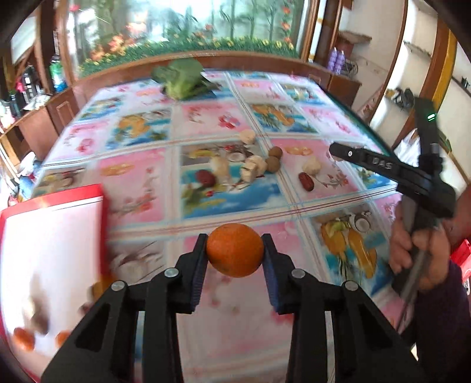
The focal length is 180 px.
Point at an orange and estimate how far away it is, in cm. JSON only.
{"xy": [234, 246], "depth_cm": 9.3}
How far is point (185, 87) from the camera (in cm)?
34.3
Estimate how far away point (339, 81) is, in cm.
107.9
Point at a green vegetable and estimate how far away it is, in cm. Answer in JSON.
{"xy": [182, 79], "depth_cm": 32.6}
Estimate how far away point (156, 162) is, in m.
0.237
